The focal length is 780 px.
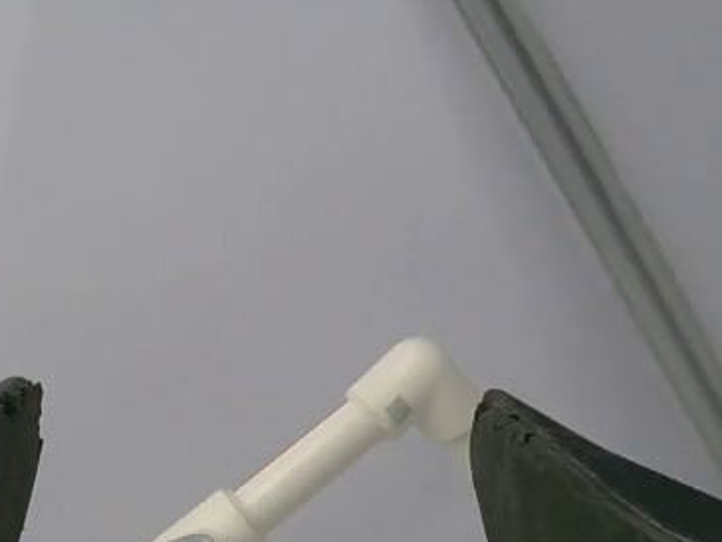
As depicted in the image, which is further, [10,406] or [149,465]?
[149,465]

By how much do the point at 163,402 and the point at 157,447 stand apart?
0.128 ft

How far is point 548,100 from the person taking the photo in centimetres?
55.5

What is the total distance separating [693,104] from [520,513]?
0.35 meters

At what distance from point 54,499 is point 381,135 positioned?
15.01 inches

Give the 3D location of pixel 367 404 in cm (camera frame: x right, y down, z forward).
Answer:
(0.2, 6.1, 35.8)

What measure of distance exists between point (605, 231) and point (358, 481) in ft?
0.87

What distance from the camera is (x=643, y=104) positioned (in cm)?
46.2

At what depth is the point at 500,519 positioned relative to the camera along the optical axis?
131 mm

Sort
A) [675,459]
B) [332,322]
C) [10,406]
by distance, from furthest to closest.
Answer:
1. [675,459]
2. [332,322]
3. [10,406]

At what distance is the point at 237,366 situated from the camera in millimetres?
587

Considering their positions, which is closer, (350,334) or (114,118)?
(114,118)

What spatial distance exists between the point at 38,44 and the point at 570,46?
353 millimetres

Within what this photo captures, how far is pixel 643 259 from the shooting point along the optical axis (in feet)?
1.91

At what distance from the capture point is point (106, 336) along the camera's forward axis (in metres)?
0.57

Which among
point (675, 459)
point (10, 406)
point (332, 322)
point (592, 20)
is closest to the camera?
point (10, 406)

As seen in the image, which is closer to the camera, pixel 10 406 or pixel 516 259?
pixel 10 406

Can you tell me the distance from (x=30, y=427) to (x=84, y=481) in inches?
19.56

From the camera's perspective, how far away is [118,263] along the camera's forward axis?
0.56 meters

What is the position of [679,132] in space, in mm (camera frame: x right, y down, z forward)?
(170, -74, 446)

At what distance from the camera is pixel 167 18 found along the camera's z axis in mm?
532

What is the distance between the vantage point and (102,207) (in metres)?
0.55

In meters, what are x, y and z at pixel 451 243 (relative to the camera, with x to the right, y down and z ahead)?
(0.065, -0.020, 0.591)
